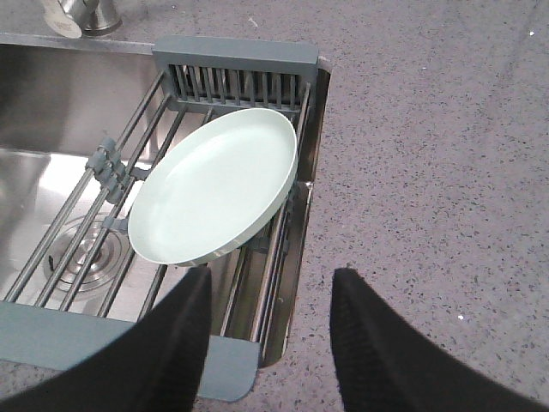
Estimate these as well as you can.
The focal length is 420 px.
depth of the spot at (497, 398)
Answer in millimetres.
62

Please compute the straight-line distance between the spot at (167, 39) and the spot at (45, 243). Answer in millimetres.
278

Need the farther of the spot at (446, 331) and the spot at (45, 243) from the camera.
spot at (45, 243)

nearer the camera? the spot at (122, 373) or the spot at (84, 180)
spot at (122, 373)

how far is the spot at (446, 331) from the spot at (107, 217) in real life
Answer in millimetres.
310

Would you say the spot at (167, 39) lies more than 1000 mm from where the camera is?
No

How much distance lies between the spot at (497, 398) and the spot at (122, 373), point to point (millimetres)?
56

